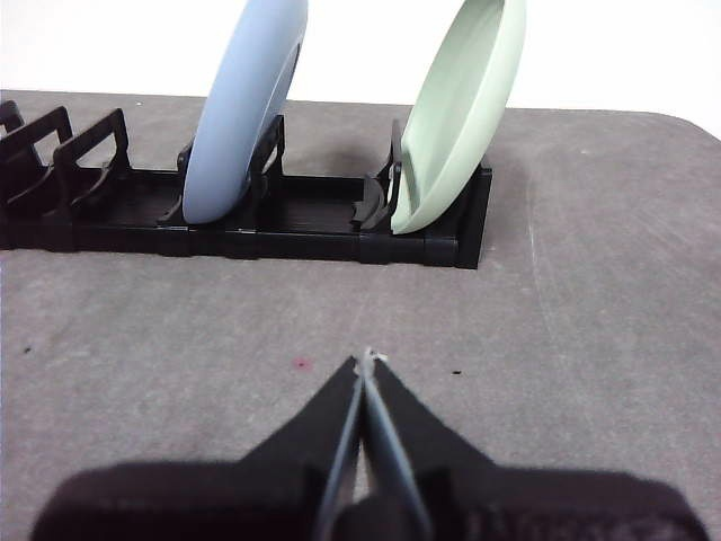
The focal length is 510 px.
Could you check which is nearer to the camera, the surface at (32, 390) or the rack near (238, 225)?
the surface at (32, 390)
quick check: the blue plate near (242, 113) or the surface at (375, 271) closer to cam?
the blue plate near (242, 113)
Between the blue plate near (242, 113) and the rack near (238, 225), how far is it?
9.7 centimetres
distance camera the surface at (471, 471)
5.9 centimetres
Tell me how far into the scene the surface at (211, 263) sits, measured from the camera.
37.8 centimetres
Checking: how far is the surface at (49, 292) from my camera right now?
34.1 centimetres
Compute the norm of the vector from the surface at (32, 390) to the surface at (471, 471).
28.9 centimetres
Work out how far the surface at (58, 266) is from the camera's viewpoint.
36.6 centimetres
